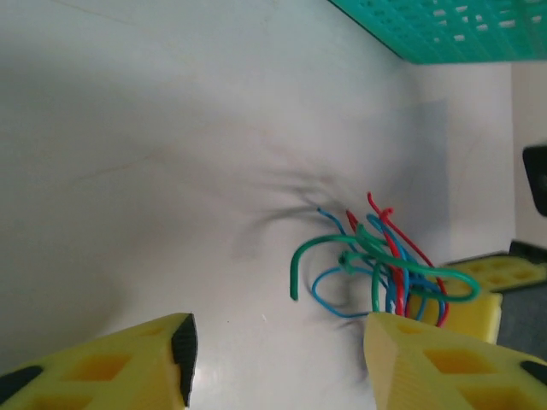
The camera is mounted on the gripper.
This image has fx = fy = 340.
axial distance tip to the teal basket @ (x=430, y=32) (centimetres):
13.5
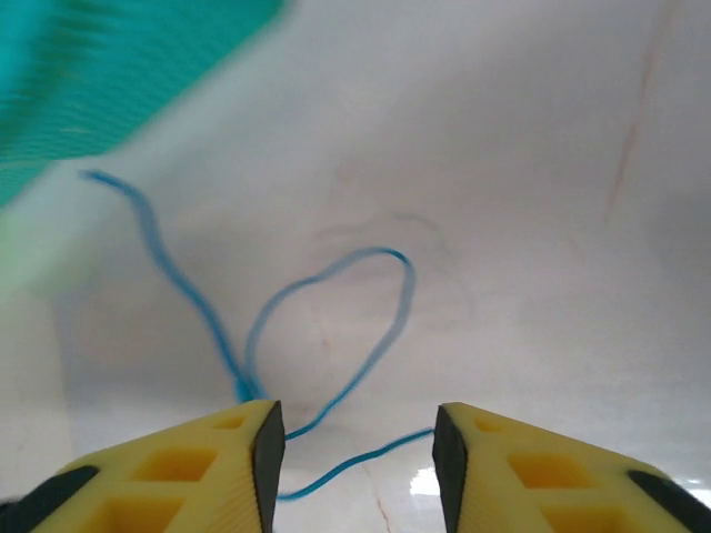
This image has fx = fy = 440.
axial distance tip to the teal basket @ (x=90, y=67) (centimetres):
12.7
